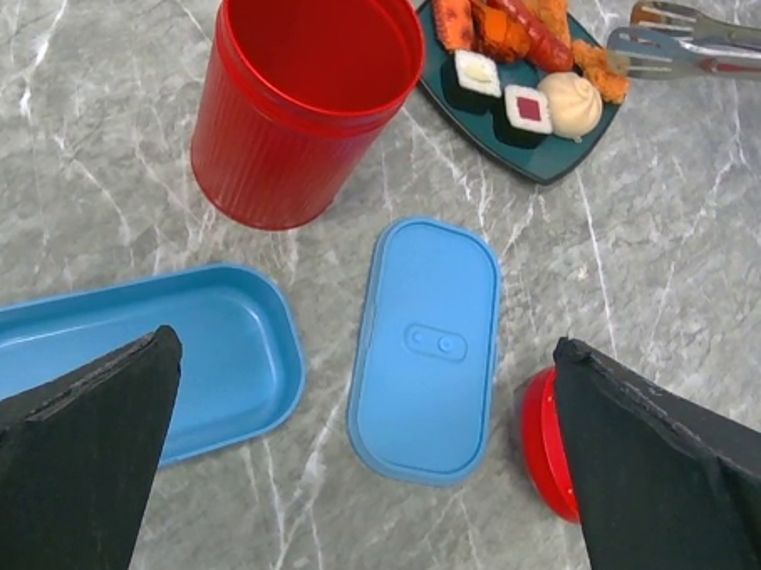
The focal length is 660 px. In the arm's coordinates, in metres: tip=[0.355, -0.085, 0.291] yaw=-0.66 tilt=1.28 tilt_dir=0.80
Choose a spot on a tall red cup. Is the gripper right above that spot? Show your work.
Tall red cup: pixel (319, 49)
Spot straight below the gripper: (217, 462)
Error right in the picture ≈ 0.022 m
Error up in the picture ≈ 0.236 m
Picture right, in the arm's axes = (cos(yaw), sin(yaw)) = (cos(-0.66), sin(-0.66)) = (0.790, -0.613)
Picture up, in the arm's axes = (-sin(yaw), cos(yaw)) = (0.613, 0.790)
Move = error right · picture right + error up · picture up = 0.022 · (0.790, -0.613) + 0.236 · (0.613, 0.790) = (0.162, 0.173) m
Target = tip + move = (0.355, -0.085) + (0.162, 0.173) = (0.517, 0.088) m
Distance to move = √(0.162² + 0.173²) = 0.237 m
Lined up (within 0.02 m)? 0.237 ≥ 0.02, so no
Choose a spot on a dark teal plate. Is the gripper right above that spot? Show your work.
Dark teal plate: pixel (547, 163)
Spot straight below the gripper: (217, 462)
Error right in the picture ≈ 0.233 m
Error up in the picture ≈ 0.245 m
Picture right, in the arm's axes = (cos(yaw), sin(yaw)) = (cos(-0.66), sin(-0.66)) = (0.790, -0.613)
Picture up, in the arm's axes = (-sin(yaw), cos(yaw)) = (0.613, 0.790)
Move = error right · picture right + error up · picture up = 0.233 · (0.790, -0.613) + 0.245 · (0.613, 0.790) = (0.334, 0.051) m
Target = tip + move = (0.355, -0.085) + (0.334, 0.051) = (0.689, -0.034) m
Distance to move = √(0.334² + 0.051²) = 0.338 m
Lined up (within 0.02 m)? 0.338 ≥ 0.02, so no
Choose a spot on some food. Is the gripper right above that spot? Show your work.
Food: pixel (572, 99)
Spot straight below the gripper: (217, 462)
Error right in the picture ≈ 0.244 m
Error up in the picture ≈ 0.294 m
Picture right, in the arm's axes = (cos(yaw), sin(yaw)) = (cos(-0.66), sin(-0.66)) = (0.790, -0.613)
Picture up, in the arm's axes = (-sin(yaw), cos(yaw)) = (0.613, 0.790)
Move = error right · picture right + error up · picture up = 0.244 · (0.790, -0.613) + 0.294 · (0.613, 0.790) = (0.373, 0.083) m
Target = tip + move = (0.355, -0.085) + (0.373, 0.083) = (0.728, -0.002) m
Distance to move = √(0.373² + 0.083²) = 0.382 m
Lined up (within 0.02 m)? 0.382 ≥ 0.02, so no
